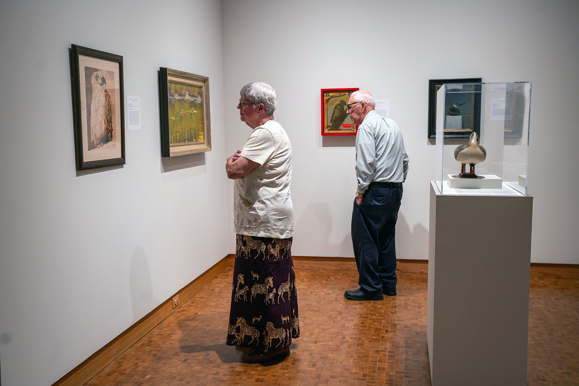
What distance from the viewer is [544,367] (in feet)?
9.17

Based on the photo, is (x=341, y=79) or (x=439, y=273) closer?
(x=439, y=273)

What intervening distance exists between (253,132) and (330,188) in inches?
88.5

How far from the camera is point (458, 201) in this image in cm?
232

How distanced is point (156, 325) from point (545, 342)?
2795 millimetres

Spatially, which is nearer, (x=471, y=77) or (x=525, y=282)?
(x=525, y=282)

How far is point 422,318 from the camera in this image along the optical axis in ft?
11.9

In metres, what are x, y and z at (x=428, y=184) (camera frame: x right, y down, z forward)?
(1.43, -0.09, 4.73)

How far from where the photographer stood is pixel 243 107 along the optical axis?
291cm

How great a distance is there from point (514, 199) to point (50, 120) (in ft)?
7.91

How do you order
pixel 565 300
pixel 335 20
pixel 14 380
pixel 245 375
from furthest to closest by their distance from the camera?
pixel 335 20 > pixel 565 300 > pixel 245 375 > pixel 14 380

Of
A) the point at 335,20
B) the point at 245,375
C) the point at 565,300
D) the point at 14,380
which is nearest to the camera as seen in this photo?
the point at 14,380

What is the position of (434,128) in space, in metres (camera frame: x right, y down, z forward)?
(1.46, -0.65, 4.62)

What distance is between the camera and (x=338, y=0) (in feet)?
15.4

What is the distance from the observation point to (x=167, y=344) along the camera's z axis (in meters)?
3.23

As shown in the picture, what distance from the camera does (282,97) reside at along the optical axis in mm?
4922

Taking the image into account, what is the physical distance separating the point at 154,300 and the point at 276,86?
2.58m

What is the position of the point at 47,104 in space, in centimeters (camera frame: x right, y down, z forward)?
(-127, -46, 240)

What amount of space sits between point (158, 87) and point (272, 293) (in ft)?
6.04

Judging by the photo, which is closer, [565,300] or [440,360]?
[440,360]

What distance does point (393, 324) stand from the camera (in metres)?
3.51

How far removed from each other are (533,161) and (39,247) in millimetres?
4312

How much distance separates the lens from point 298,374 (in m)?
2.79
